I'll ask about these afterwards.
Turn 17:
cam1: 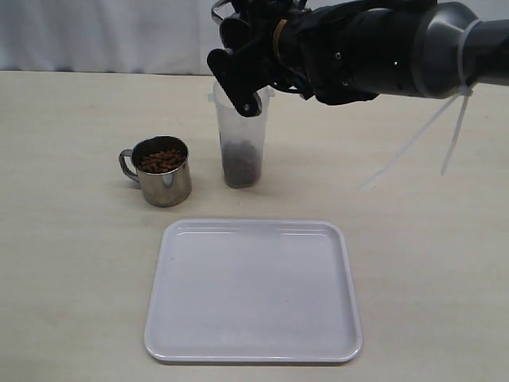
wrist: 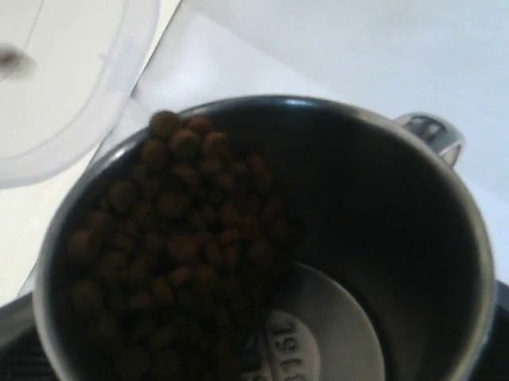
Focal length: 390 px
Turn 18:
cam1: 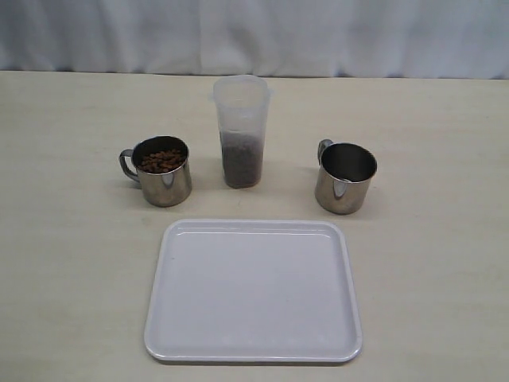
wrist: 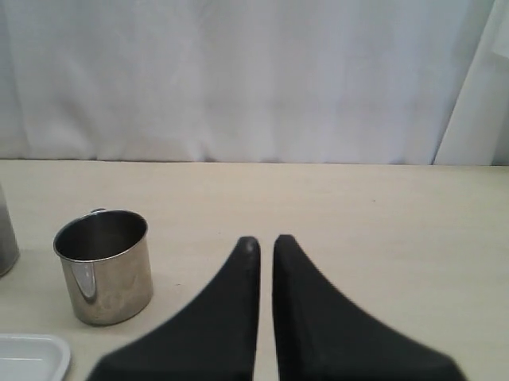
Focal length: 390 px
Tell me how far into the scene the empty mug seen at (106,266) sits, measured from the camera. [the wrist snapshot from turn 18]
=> 0.350 m, roughly.
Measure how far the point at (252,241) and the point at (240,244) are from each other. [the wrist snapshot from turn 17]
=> About 0.004 m.
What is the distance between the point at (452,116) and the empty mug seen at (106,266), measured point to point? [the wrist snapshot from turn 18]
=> roughly 0.610 m
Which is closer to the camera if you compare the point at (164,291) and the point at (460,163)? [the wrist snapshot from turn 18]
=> Pretty sure it's the point at (164,291).
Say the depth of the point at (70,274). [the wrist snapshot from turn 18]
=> 0.348 m, roughly.
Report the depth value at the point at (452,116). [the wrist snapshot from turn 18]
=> 0.686 m from the camera.
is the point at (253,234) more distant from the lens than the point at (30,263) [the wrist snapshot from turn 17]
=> no
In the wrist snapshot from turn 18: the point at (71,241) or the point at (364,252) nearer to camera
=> the point at (71,241)
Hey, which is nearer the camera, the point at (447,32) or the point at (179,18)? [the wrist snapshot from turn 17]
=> The point at (447,32) is closest.
